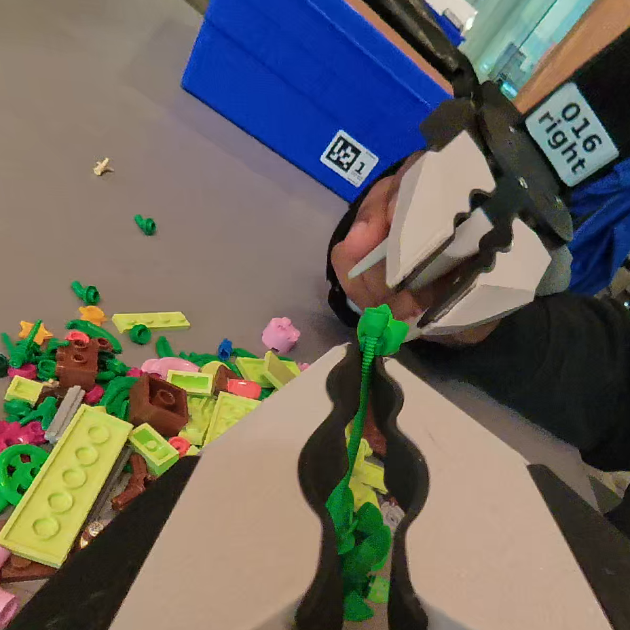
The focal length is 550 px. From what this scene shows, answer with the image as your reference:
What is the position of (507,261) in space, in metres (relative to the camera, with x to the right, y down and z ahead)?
(0.071, -0.018, 0.198)

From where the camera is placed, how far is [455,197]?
19.5cm

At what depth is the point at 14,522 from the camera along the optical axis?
0.138 metres

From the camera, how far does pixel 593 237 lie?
78.38 inches

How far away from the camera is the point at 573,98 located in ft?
0.836

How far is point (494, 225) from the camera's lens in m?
0.227

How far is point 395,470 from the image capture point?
10.3 centimetres

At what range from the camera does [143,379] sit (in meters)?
0.187

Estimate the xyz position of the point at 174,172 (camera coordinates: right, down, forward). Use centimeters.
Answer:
(-7.9, -7.8, 35.2)

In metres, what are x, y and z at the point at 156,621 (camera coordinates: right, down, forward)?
(-0.020, 0.039, 0.065)

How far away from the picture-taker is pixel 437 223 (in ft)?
0.589

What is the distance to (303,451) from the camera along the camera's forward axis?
0.311 feet
